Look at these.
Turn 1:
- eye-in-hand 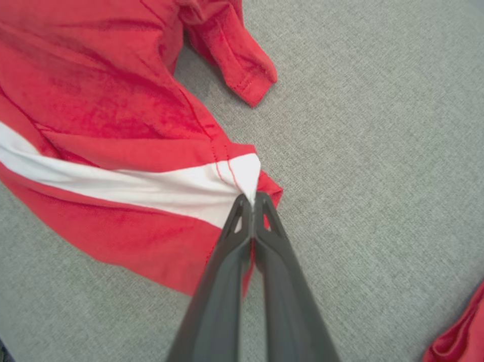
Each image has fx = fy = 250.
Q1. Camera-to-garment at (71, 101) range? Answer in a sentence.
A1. From the viewpoint of this photo, the garment at (71, 101) is 115 mm away.

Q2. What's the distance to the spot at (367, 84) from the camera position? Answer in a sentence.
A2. Measured from the camera, the spot at (367, 84) is 168 mm away.

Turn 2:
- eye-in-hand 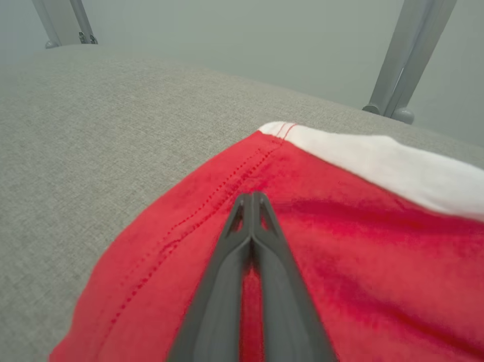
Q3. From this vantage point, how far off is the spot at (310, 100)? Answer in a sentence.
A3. In camera coordinates, the spot at (310, 100) has a depth of 260 mm.

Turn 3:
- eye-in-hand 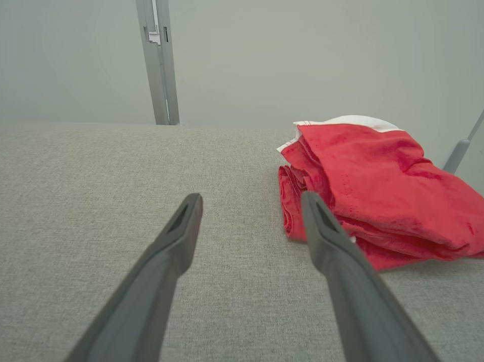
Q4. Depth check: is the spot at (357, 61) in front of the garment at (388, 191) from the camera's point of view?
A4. Nope

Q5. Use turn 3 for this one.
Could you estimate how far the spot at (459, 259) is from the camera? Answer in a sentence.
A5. The distance from the camera to the spot at (459, 259) is 232 mm.

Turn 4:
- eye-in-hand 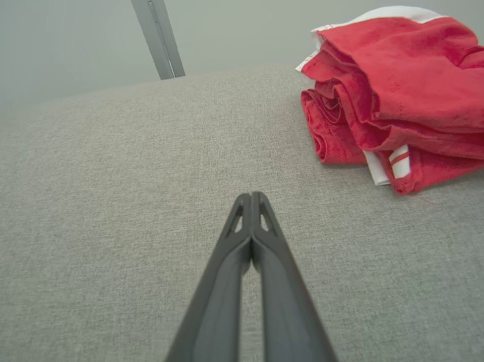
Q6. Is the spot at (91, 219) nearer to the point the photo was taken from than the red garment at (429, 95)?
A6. Nope

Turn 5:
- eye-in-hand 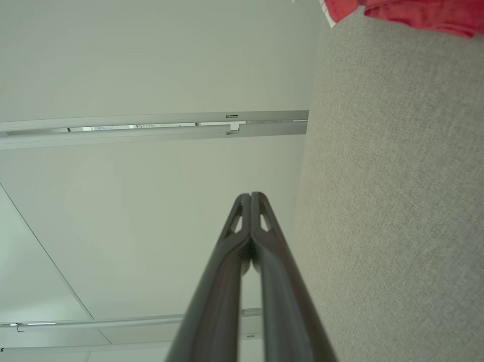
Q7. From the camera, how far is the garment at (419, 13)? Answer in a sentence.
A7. The garment at (419, 13) lies at roughly 141 mm from the camera.

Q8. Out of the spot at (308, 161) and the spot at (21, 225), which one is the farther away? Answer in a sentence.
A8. Of the spot at (308, 161) and the spot at (21, 225), the more remote from the camera is the spot at (21, 225).

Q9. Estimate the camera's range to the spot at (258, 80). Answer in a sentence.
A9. From the viewpoint of this photo, the spot at (258, 80) is 667 mm away.

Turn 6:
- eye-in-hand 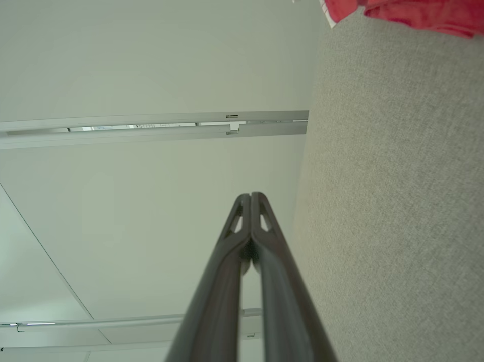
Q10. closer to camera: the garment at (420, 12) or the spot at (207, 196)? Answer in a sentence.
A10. Depth-wise, of the garment at (420, 12) and the spot at (207, 196), the nearer is the garment at (420, 12).

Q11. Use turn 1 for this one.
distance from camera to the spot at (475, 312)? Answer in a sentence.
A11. Relative to the camera, the spot at (475, 312) sits at a depth of 131 mm.

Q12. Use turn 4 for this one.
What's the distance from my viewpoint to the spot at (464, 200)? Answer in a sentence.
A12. From where the picture was taken, the spot at (464, 200) is about 166 mm away.

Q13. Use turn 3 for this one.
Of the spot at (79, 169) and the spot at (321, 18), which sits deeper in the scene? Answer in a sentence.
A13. Out of the spot at (79, 169) and the spot at (321, 18), the one further from the camera is the spot at (321, 18).

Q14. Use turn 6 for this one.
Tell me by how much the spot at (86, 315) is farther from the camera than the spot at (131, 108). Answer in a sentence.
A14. The depth of the spot at (86, 315) exceeds that of the spot at (131, 108) by 501 mm.

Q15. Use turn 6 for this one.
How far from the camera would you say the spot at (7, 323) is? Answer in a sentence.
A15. Looking through the camera, the spot at (7, 323) is about 1154 mm away.

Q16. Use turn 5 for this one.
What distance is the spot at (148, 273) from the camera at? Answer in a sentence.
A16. The camera is separated from the spot at (148, 273) by 1037 mm.

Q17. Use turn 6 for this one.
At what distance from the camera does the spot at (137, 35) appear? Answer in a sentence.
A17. Judging by eye, the spot at (137, 35) is 582 mm from the camera.

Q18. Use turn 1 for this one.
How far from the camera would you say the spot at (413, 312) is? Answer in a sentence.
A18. The distance between the camera and the spot at (413, 312) comes out to 139 mm.

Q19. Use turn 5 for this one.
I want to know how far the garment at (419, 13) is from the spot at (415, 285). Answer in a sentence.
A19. Between the garment at (419, 13) and the spot at (415, 285), the distance is 176 mm.

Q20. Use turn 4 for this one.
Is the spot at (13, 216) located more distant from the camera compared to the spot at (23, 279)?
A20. Yep

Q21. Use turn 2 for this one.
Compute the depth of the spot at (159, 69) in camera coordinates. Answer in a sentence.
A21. The range from the camera to the spot at (159, 69) is 308 mm.

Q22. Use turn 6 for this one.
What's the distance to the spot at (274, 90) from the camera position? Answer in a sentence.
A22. The camera is separated from the spot at (274, 90) by 687 mm.

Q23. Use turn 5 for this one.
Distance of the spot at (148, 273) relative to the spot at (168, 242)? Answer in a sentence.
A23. A straight line from the spot at (168, 242) to the spot at (148, 273) would be 204 mm long.

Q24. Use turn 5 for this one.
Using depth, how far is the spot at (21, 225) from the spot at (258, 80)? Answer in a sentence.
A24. The spot at (21, 225) and the spot at (258, 80) are 931 mm apart.

